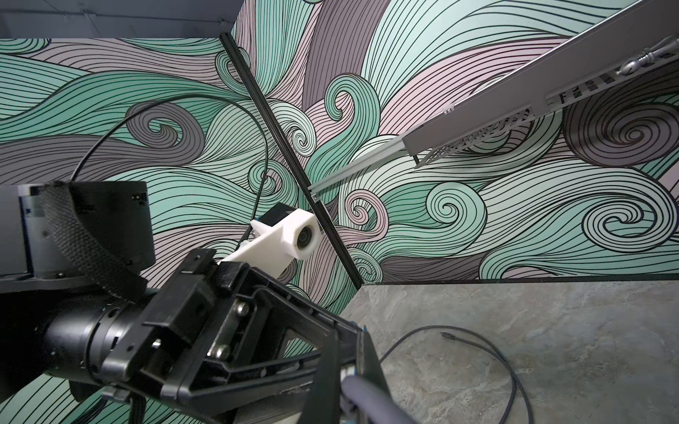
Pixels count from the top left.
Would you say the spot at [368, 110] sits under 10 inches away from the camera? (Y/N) N
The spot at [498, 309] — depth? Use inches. 20.1
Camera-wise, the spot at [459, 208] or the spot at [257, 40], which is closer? spot at [459, 208]
